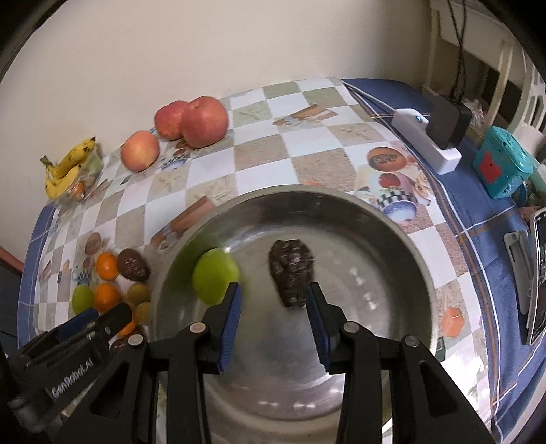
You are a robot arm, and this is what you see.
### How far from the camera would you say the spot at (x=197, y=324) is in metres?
About 0.079 meters from the camera.

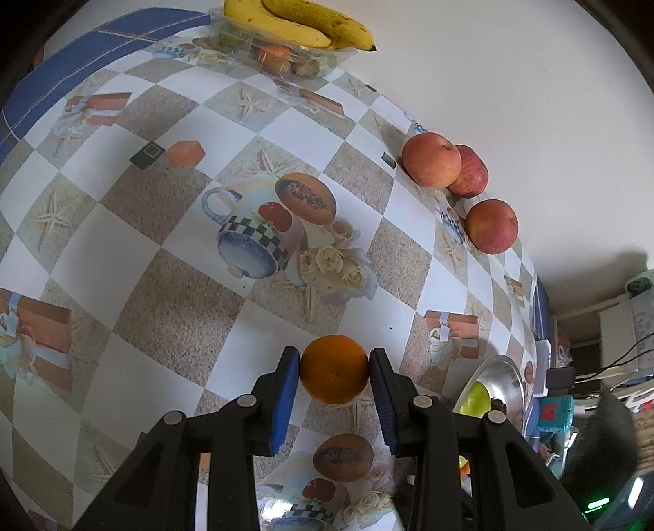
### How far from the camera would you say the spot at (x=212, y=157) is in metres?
About 0.157 meters from the camera.

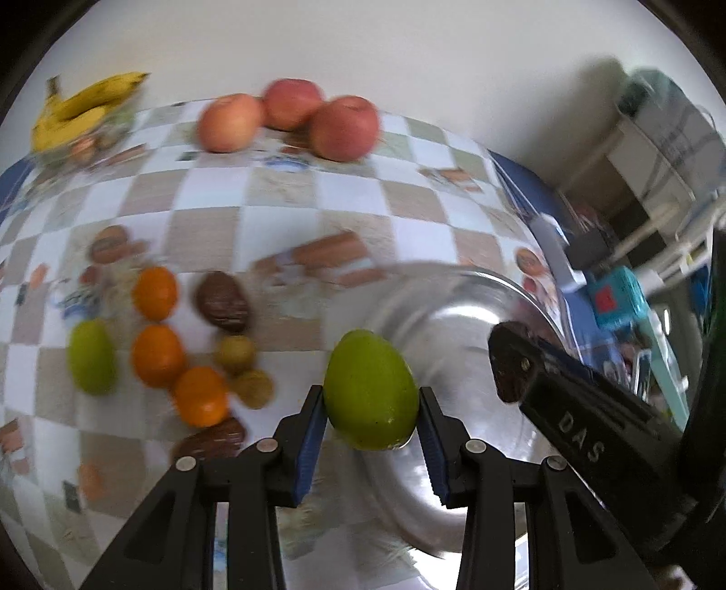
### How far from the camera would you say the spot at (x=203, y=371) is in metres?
About 0.138 meters from the camera.

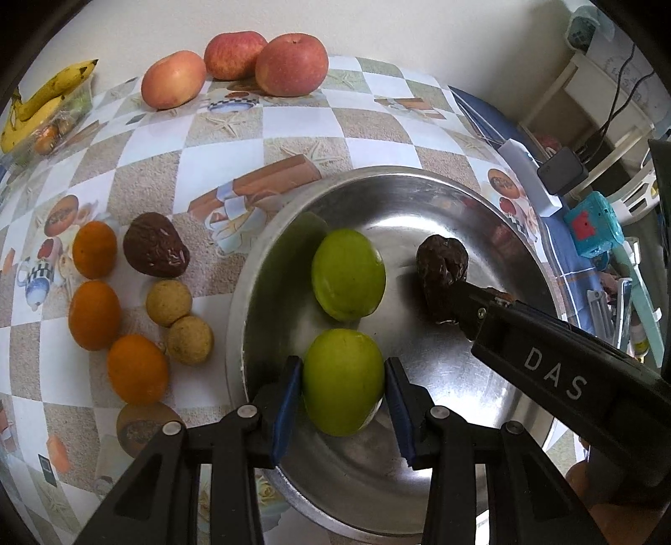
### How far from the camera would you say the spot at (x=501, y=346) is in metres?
About 0.066 meters from the camera.

